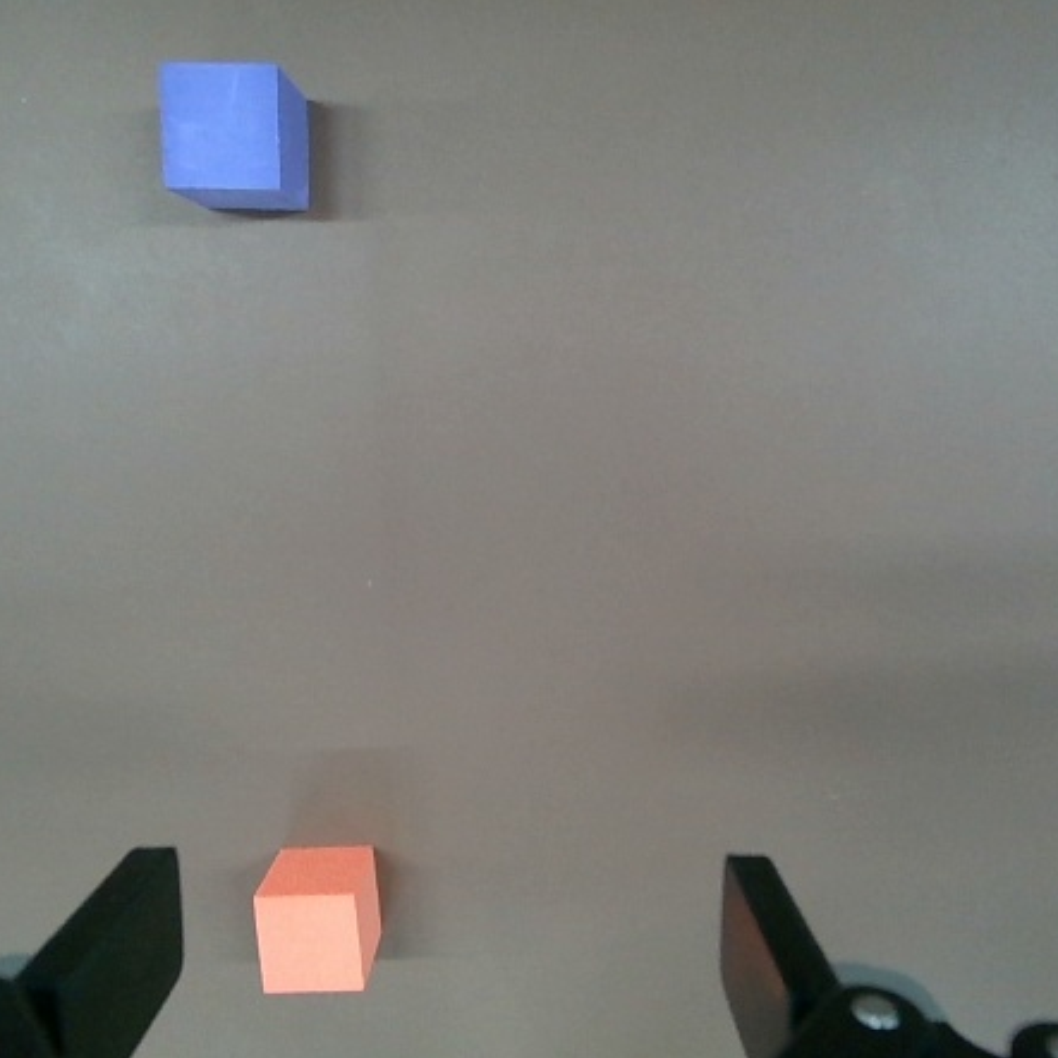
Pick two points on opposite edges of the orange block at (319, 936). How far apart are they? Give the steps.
Physical span ≈ 8.3 cm
Edges: (316, 849), (321, 992)
Span in the image = √((321 - 316)² + (992 - 849)²) = 143 px
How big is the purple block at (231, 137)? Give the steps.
Physical span ≈ 7.8 cm
Edges: (161, 137), (309, 137)
Span in the image = 309 - 161 = 148 px
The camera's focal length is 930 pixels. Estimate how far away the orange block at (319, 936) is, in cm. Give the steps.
Depth = focal length · physical span / span in the image = 930 · 8.3 / 143 = 54.0 cm
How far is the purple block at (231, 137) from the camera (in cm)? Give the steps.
Depth = focal length · physical span / span in the image = 930 · 7.8 / 148 = 49.0 cm
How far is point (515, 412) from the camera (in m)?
0.55
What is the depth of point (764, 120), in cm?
51.3
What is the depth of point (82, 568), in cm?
56.5
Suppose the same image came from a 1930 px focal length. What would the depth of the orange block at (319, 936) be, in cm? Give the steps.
Depth = focal length · physical span / span in the image = 1930 · 8.3 / 143 = 112.0 cm
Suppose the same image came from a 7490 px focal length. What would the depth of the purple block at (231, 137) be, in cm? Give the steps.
Depth = focal length · physical span / span in the image = 7490 · 7.8 / 148 = 394.7 cm
